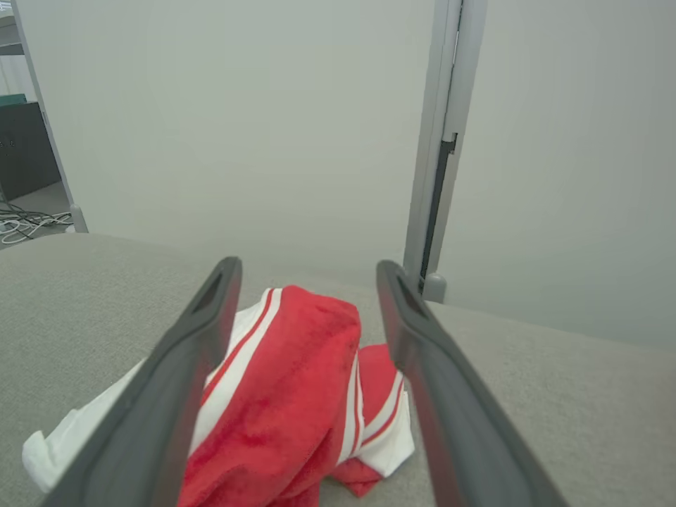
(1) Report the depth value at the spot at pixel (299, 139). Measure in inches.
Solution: 24.6
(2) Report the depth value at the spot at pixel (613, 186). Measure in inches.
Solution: 19.8
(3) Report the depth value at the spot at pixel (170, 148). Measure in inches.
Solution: 28.9
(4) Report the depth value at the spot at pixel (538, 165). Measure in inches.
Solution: 20.7
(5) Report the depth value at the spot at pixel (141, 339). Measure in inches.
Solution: 11.6
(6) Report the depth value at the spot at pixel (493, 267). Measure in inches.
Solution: 24.3
